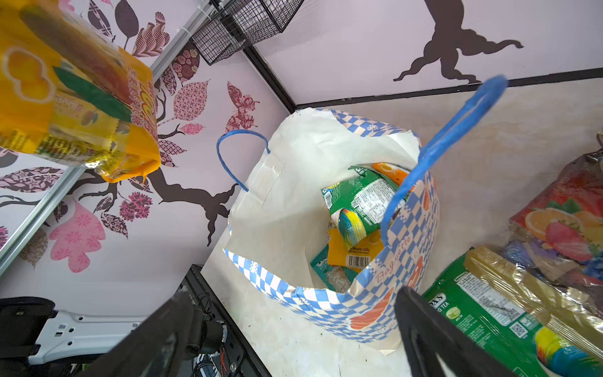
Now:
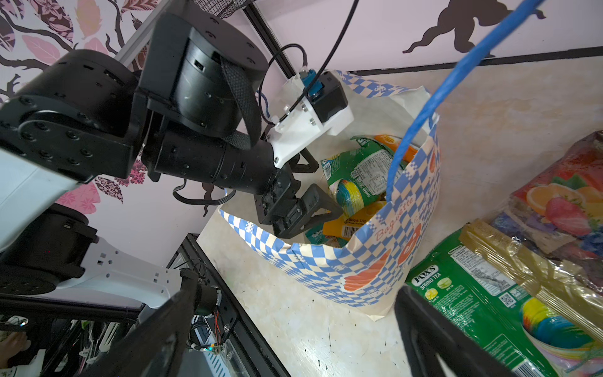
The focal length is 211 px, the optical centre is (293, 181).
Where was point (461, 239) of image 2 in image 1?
[466, 265]
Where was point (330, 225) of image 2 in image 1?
[334, 254]
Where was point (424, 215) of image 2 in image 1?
[424, 247]
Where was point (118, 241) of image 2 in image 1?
[122, 278]
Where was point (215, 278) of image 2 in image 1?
[221, 312]
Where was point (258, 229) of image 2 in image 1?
[263, 270]
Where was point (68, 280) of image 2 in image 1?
moved
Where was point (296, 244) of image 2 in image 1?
[300, 288]
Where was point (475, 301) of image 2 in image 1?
[485, 332]
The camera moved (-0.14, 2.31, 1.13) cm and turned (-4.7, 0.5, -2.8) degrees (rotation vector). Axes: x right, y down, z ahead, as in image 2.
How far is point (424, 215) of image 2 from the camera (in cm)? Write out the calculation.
Match in image 1: (424, 247)
Lens distortion: small
Without the rotation = (424, 247) rotated by (4.7, -0.5, 2.8) degrees = (416, 234)
Parallax in y = 234 − 215 = 19 px
Pixels from centre = 234 − 181 = 53 px
Depth = (focal length × move down − pixels from centre × move ahead) / parallax = (211 × 2.31 − 53 × 1.13) / 19 = (487.41 − 59.89) / 19 = 427.52 / 19 = 22.5 cm
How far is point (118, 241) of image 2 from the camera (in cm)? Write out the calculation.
Match in image 1: (122, 278)
Lens distortion: small, but non-square pixels can throw off triangulation
Depth by eye ≈ 64.6 cm
